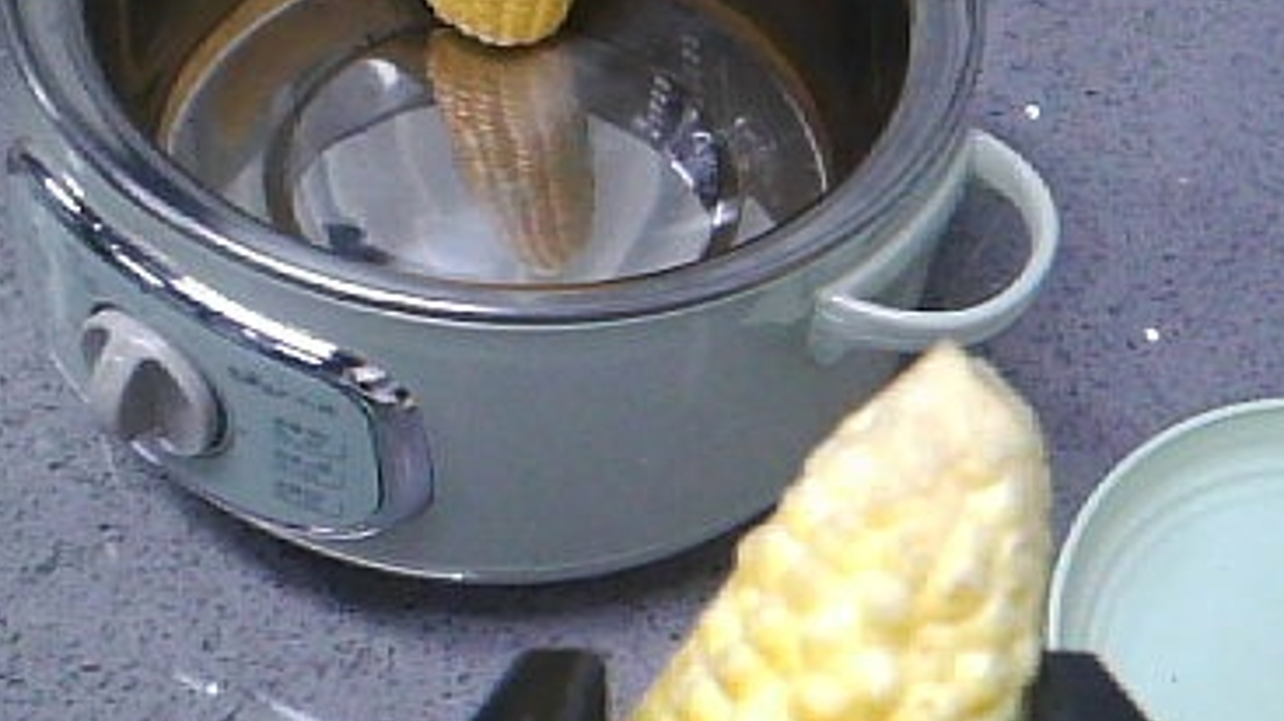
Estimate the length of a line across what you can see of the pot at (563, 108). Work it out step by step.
True size ≈ 22.5 cm
Opposite edges: (15, 151), (971, 77)
Size in the image = √((971 - 15)² + (151 - 77)²) = 959 px
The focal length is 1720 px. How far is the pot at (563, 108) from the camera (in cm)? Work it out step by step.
Distance from the camera = focal length · true size / size in the image = 1720 · 22.5 / 959 = 40.4 cm
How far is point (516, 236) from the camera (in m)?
0.502
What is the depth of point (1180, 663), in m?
0.485
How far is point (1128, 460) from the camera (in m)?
0.496
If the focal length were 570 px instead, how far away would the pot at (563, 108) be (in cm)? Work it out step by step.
Distance from the camera = focal length · true size / size in the image = 570 · 22.5 / 959 = 13.4 cm
